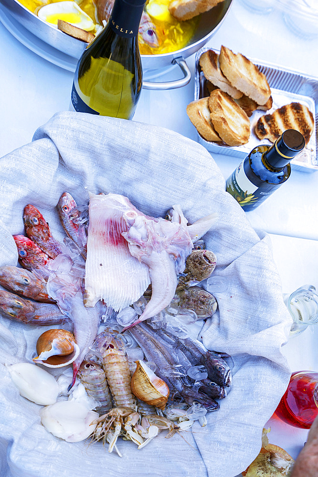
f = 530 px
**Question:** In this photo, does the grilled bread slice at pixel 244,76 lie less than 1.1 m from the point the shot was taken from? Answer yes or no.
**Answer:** yes

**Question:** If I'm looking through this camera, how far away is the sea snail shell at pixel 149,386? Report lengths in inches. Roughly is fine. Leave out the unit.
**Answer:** 24

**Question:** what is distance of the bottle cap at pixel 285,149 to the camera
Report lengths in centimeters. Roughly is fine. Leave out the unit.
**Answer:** 63

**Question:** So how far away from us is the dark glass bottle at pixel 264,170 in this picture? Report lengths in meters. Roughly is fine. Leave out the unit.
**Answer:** 0.68

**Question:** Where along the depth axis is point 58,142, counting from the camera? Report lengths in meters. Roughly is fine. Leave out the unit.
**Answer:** 0.64

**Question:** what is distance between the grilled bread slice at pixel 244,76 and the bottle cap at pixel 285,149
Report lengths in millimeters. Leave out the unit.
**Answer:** 211

